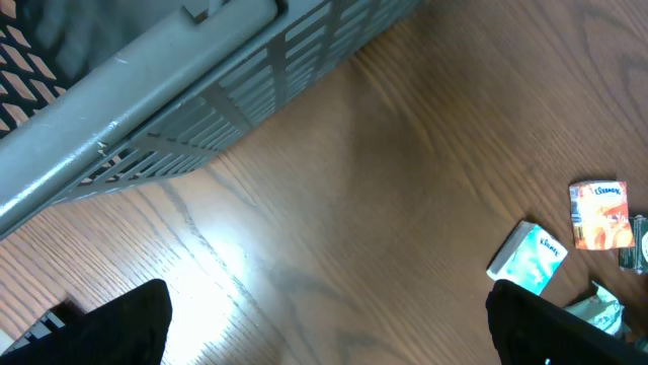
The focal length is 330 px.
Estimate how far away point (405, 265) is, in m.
0.36
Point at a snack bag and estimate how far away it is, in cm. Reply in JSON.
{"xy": [599, 197], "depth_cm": 35.3}
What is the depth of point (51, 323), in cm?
31.9
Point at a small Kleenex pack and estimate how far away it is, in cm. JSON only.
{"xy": [532, 253], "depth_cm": 34.7}
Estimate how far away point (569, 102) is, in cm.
38.5
